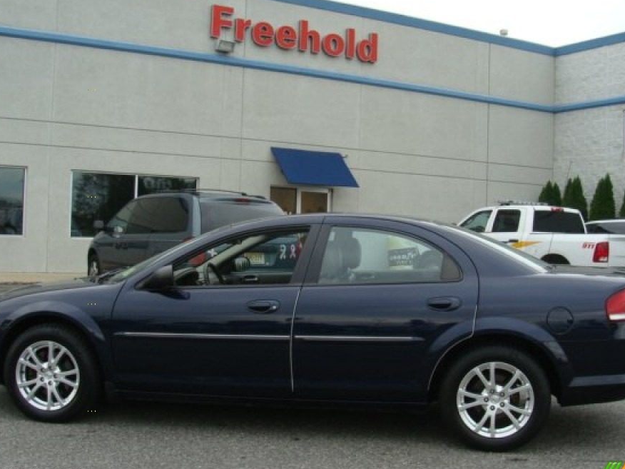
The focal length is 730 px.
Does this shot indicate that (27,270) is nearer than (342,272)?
No

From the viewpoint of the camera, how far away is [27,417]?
16.6 ft

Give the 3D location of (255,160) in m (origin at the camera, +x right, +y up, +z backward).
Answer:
(-1.48, 1.91, -18.71)

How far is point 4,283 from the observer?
1447cm

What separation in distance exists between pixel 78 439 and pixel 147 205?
20.3 ft

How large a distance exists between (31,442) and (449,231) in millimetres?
3028

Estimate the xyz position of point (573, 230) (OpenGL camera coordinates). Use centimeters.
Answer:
(485, 7, -1359)

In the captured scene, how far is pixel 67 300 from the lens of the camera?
503 cm

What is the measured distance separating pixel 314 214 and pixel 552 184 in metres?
19.7

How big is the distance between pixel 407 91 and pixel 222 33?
5.61 metres

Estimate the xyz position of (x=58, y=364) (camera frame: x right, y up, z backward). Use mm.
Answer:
(-1738, -887, -4997)

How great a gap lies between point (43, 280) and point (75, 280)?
34.1 ft

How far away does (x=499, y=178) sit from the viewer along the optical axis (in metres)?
22.4

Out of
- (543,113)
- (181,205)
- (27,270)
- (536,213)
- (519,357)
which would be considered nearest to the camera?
(519,357)

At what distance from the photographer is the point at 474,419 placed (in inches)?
182

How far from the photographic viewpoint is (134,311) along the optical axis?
4.91 m

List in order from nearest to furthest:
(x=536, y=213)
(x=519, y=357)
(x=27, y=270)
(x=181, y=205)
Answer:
(x=519, y=357) → (x=181, y=205) → (x=536, y=213) → (x=27, y=270)

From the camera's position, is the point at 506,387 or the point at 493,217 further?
the point at 493,217

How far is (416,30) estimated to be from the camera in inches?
822

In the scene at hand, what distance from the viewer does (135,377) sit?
4.91 m

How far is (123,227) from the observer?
11.0 metres

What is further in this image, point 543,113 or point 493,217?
point 543,113

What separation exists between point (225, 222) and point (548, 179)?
17007mm
